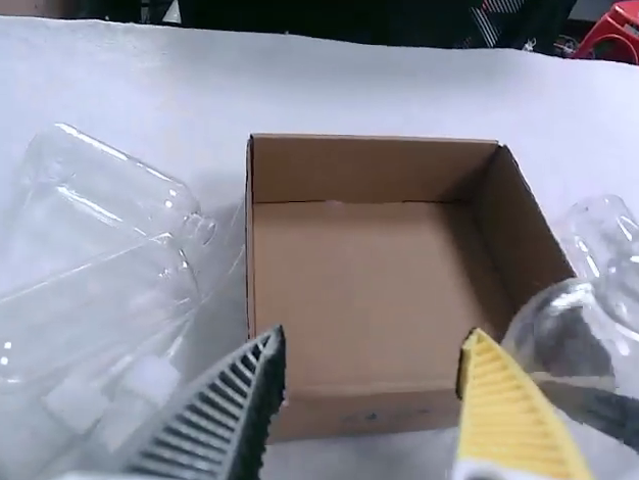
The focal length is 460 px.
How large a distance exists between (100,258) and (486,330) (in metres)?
0.21

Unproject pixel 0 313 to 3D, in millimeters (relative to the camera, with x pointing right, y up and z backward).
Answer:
(-154, -35, -223)

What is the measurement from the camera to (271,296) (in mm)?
245

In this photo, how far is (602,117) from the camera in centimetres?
41.6

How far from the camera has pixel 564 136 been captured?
1.272ft

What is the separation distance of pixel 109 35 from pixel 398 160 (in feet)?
0.91

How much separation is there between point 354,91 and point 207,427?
34.4 centimetres

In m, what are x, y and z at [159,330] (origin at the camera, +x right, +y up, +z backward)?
(-0.079, -0.045, -0.228)

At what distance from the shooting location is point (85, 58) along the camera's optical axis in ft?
1.19

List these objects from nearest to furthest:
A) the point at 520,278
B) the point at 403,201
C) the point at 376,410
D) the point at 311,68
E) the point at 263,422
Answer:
1. the point at 263,422
2. the point at 376,410
3. the point at 520,278
4. the point at 403,201
5. the point at 311,68

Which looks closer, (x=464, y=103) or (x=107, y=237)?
(x=107, y=237)

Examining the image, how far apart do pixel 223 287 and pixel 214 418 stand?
0.16m

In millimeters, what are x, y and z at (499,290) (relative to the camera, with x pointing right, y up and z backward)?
(104, -29, -266)

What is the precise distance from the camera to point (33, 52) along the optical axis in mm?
357

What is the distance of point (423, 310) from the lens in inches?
9.93

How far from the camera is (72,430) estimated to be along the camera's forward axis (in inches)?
7.63

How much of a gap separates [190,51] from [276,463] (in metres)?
0.33

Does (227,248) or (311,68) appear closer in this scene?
(227,248)

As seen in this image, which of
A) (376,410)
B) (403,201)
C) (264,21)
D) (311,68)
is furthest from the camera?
(264,21)

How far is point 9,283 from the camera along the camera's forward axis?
233 mm

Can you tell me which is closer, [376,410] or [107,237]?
[376,410]

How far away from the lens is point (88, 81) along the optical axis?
345 mm

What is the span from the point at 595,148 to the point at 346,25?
0.29 meters
